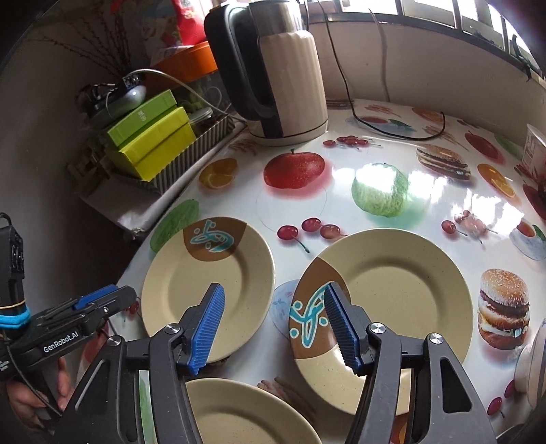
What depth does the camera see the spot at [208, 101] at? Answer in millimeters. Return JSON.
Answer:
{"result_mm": 404}
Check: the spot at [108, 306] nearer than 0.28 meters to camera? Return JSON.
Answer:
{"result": true}
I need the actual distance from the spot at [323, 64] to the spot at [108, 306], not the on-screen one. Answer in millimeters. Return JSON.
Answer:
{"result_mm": 582}
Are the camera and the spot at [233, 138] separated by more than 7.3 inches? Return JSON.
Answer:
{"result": true}
